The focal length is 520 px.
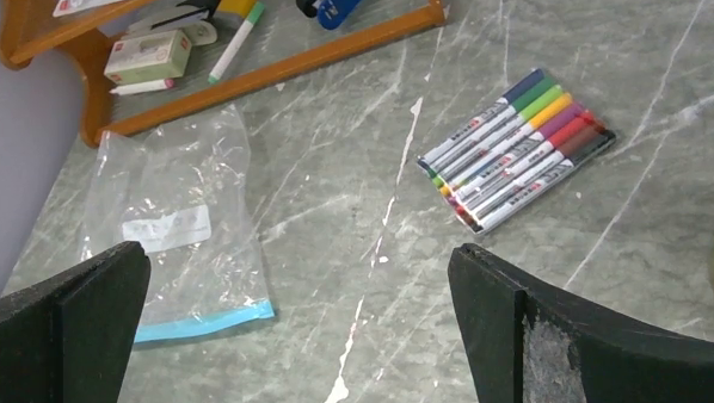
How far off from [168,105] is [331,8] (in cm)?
24.1

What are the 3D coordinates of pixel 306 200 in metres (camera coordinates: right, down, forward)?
(-0.055, -0.001, 0.547)

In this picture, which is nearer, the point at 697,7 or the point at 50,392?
the point at 50,392

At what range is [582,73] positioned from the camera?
49.3cm

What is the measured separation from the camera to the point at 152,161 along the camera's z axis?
25.55 inches

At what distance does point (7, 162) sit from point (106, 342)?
2.250 feet

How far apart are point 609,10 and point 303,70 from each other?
31.8 centimetres

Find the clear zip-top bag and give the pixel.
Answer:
(176, 218)

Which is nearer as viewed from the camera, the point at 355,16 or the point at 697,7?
the point at 697,7

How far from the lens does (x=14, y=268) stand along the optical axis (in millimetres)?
674

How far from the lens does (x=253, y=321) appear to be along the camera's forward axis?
516 millimetres

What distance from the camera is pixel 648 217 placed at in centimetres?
42.9

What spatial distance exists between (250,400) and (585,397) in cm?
46.0

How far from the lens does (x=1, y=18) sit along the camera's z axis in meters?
0.582

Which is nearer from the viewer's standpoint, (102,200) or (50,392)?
(50,392)

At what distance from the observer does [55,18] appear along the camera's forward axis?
57.3cm

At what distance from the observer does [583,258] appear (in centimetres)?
43.4

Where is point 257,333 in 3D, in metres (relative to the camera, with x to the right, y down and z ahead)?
(-0.100, 0.131, 0.509)
